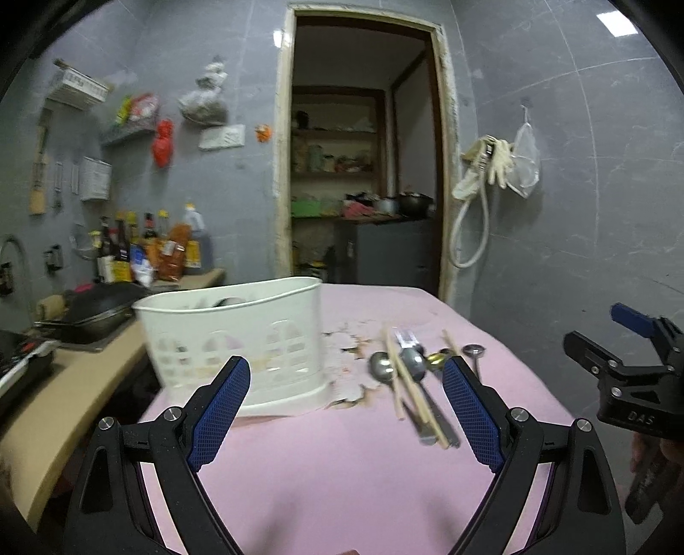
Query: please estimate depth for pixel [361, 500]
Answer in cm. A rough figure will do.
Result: 15 centimetres.
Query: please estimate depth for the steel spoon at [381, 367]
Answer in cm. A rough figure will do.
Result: 31 centimetres.
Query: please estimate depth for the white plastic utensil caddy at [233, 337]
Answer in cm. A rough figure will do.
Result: 21 centimetres.
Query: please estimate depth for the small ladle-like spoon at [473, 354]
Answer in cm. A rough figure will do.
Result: 32 centimetres.
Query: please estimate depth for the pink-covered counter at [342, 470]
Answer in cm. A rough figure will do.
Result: 18 centimetres.
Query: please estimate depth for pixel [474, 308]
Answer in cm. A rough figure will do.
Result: 111 centimetres.
